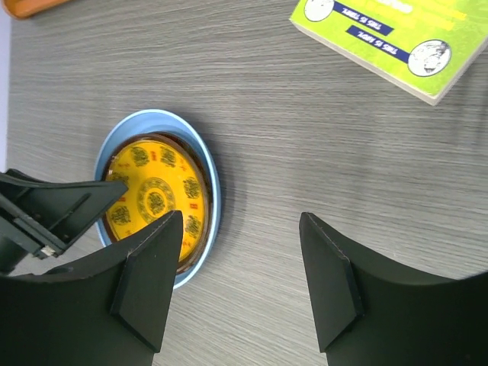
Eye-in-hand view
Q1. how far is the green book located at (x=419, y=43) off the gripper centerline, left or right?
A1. Approximately 11.4 centimetres to the right.

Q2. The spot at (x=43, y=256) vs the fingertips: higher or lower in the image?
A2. In the image, the spot at (x=43, y=256) appears lower than the fingertips.

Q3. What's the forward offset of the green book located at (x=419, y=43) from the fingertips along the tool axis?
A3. 10.8 centimetres.

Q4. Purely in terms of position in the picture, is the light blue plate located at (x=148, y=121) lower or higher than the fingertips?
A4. The light blue plate located at (x=148, y=121) is higher in the picture.

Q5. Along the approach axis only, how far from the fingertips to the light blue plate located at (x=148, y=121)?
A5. About 18.5 centimetres along the axis.

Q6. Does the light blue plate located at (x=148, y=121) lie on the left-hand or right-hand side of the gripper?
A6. It's left for the light blue plate located at (x=148, y=121).

